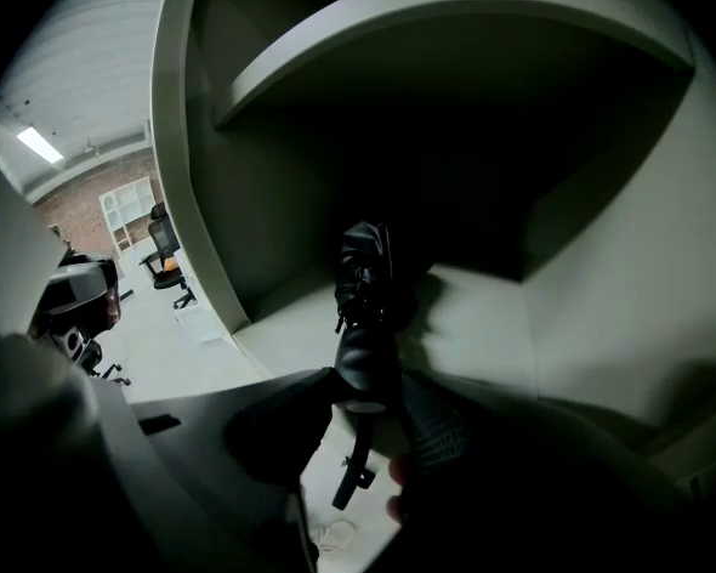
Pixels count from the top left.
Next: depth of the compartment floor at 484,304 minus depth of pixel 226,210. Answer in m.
0.033

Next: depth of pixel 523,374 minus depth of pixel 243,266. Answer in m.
-0.077

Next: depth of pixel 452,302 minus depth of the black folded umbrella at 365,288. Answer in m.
0.073

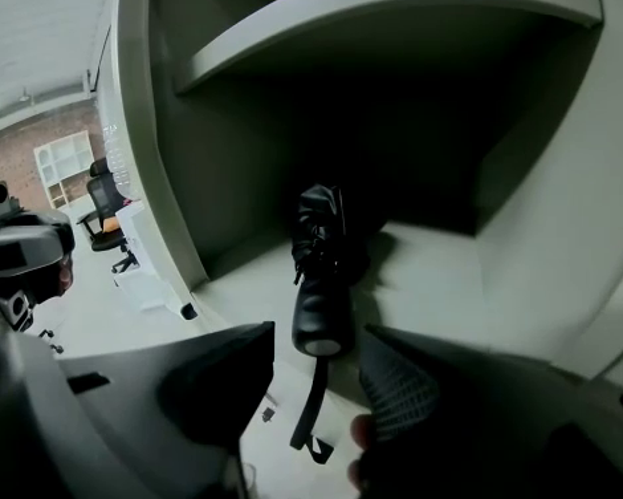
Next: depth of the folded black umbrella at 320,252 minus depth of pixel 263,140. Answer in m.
-0.086

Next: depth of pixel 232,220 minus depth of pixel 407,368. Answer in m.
0.187

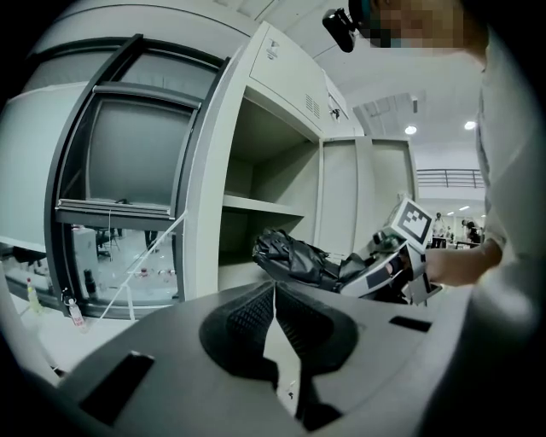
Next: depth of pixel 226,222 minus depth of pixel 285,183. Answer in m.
0.131

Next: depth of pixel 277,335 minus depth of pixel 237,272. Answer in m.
-0.117

